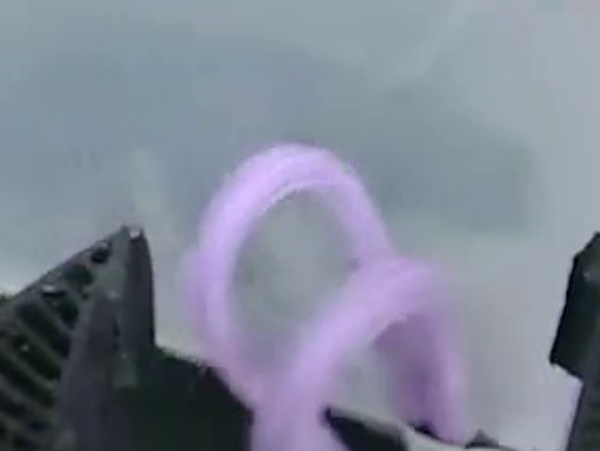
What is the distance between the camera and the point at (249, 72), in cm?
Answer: Close to 16.0 centimeters.
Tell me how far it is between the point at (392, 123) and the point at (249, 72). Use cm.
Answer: About 2.8 centimeters.
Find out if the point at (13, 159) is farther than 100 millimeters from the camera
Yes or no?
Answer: yes
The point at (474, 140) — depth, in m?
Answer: The point at (474, 140) sits about 0.175 meters away.
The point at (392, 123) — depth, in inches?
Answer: It's roughly 6.7 inches from the lens.
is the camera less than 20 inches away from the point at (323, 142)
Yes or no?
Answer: yes
